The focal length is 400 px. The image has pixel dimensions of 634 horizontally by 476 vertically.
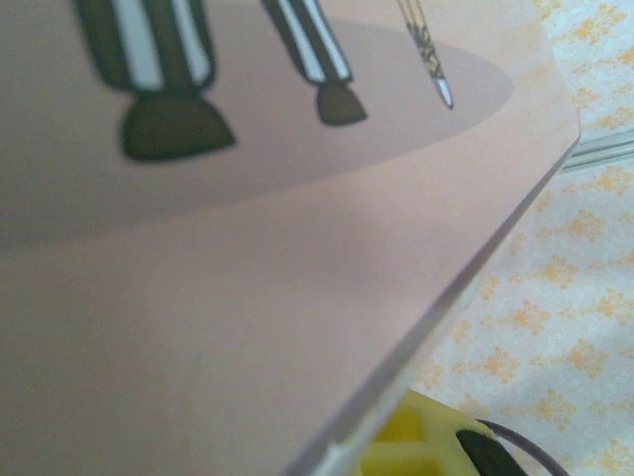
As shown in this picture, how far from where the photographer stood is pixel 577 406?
23.57 inches

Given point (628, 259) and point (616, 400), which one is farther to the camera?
point (628, 259)

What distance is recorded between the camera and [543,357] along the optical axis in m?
0.638

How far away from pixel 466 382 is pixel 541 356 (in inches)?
4.88

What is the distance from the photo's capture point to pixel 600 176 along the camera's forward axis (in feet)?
2.284

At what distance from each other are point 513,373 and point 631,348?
0.169m

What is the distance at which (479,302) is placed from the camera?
0.707 meters

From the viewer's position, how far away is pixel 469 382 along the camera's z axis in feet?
2.190

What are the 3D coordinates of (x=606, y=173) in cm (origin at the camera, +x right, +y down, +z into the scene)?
(50.4, -11.2, 69.4)

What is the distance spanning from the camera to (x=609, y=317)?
0.623 meters

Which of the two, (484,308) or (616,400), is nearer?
(616,400)

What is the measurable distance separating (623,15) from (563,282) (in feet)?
1.277

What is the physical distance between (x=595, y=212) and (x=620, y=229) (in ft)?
0.147

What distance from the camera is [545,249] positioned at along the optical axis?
694mm

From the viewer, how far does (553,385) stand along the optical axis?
61.9cm

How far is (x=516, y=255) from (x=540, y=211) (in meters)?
0.093

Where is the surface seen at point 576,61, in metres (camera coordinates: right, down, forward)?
(0.351, -0.239, 0.539)

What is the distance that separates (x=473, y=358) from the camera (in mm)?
678

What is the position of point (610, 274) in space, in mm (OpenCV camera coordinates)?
(472, 58, 642)
